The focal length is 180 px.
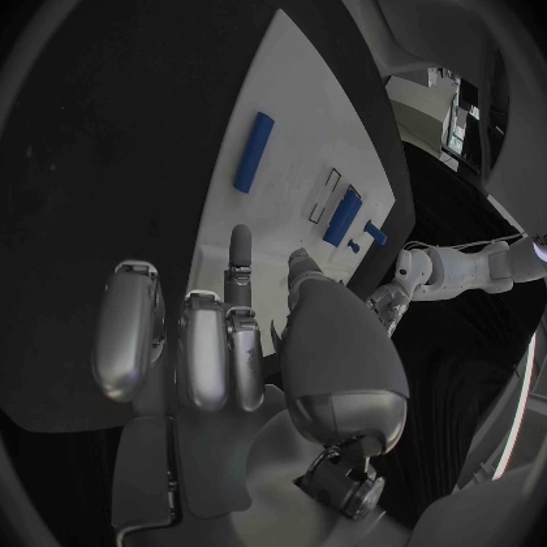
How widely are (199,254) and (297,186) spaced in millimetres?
113

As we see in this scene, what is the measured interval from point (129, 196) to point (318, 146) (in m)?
0.17

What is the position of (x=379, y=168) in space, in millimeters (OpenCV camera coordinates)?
(175, -139, 243)

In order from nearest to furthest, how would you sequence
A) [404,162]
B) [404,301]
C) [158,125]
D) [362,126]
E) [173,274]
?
[158,125] → [173,274] → [362,126] → [404,162] → [404,301]

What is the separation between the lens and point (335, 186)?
18.9 cm

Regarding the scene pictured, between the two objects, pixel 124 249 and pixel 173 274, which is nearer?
pixel 124 249

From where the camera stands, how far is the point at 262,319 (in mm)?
259

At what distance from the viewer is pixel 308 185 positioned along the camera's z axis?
184mm

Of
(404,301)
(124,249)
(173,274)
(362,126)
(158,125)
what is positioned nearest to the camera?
(158,125)

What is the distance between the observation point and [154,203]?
111 mm

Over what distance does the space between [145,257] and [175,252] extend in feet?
0.09

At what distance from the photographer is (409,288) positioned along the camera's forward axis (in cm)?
39.2

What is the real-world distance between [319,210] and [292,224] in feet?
0.12

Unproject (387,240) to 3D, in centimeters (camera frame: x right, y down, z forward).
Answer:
(33.1, -8.0, 44.9)

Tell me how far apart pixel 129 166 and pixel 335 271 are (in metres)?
0.33

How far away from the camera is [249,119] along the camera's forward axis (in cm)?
11.4

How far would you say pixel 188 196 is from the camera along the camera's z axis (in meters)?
0.12

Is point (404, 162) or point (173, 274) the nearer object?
point (173, 274)

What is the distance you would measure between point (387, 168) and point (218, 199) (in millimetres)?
299

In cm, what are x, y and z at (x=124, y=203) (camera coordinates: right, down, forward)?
(-10.8, -4.3, 9.6)

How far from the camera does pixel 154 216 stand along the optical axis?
11.5 cm

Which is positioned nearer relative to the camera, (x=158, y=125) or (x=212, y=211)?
(x=158, y=125)

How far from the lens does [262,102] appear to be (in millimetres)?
112
